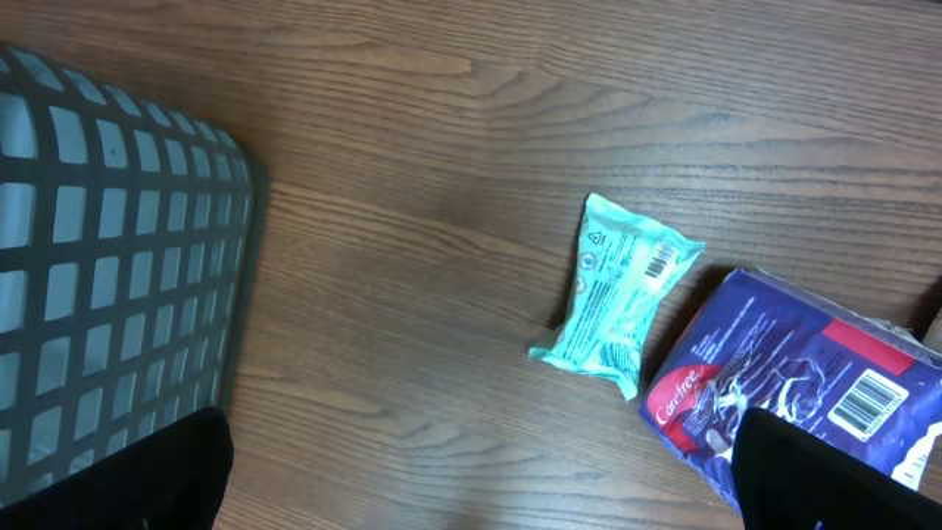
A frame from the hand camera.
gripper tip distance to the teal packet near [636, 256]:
26.2 centimetres
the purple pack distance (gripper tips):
24.7 centimetres
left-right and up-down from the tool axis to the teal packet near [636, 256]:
right by 11.3 centimetres, down by 6.6 centimetres
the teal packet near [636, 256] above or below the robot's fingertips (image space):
above
